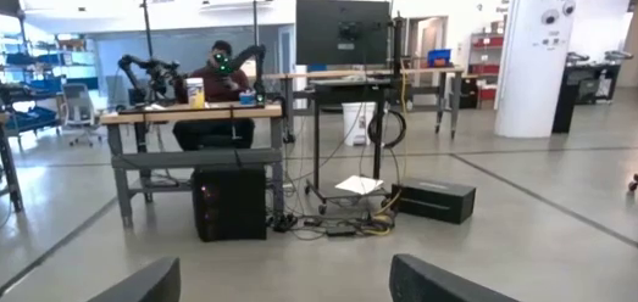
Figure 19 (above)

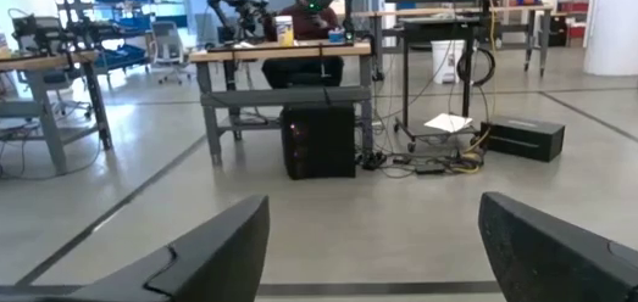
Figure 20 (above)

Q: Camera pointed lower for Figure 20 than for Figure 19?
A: yes
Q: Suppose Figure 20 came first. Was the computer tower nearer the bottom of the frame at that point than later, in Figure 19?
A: no
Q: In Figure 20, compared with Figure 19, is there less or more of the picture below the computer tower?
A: more
